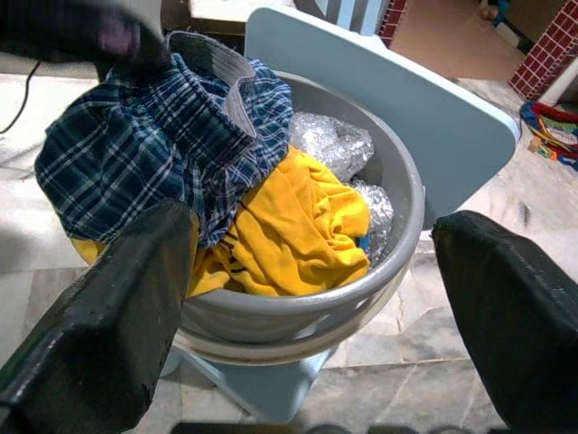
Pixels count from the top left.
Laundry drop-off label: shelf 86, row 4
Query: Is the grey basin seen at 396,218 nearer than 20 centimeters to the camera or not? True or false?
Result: false
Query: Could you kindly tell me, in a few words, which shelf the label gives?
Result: Shelf 86
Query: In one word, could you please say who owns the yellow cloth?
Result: Unknown
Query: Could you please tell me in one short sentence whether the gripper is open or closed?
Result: The gripper is open.
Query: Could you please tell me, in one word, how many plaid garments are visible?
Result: One
